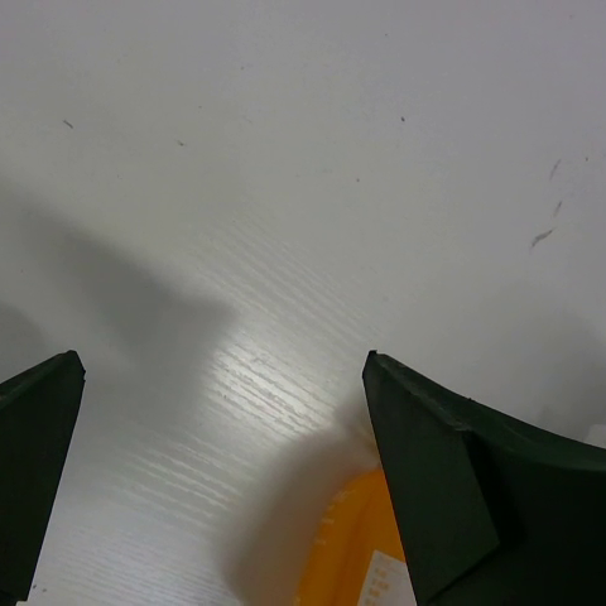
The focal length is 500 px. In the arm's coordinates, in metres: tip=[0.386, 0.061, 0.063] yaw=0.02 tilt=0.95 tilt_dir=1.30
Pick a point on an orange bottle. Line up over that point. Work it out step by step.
Orange bottle: pixel (355, 567)
Spot straight below the gripper: (174, 352)
Offset right in the picture ≈ 0.056 m
Offset up in the picture ≈ -0.079 m
Picture right, in the arm's axes = (cos(yaw), sin(yaw)) = (cos(0.02), sin(0.02)) = (1.000, 0.020)
Picture up, in the arm's axes = (-sin(yaw), cos(yaw)) = (-0.020, 1.000)
Move = offset right · picture right + offset up · picture up = 0.056 · (1.000, 0.020) + (-0.079) · (-0.020, 1.000) = (0.058, -0.078) m
New position = tip + move = (0.386, 0.061) + (0.058, -0.078) = (0.444, -0.017) m
Distance to move = √(0.058² + (-0.078)²) = 0.097 m
Lined up to begin with (within 0.02 m)? 0.097 ≥ 0.02, so no
